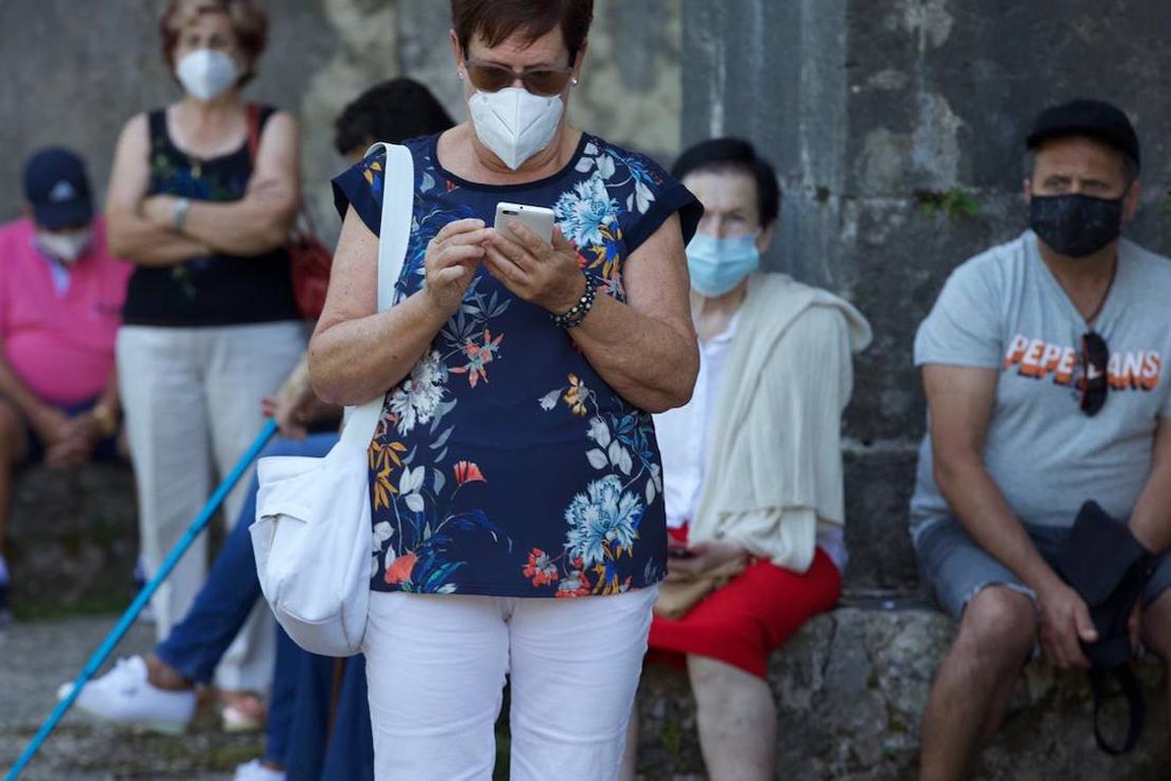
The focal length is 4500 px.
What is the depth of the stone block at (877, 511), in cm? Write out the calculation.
Opposite edges: (882, 443), (883, 595)
Actual size ≈ 33.1 cm
Size in the image = sqrt((883 - 882)^2 + (595 - 443)^2) = 152 px
Distance = focal length * actual size / size in the image = 4500 * 33.1 / 152 = 979.9 cm
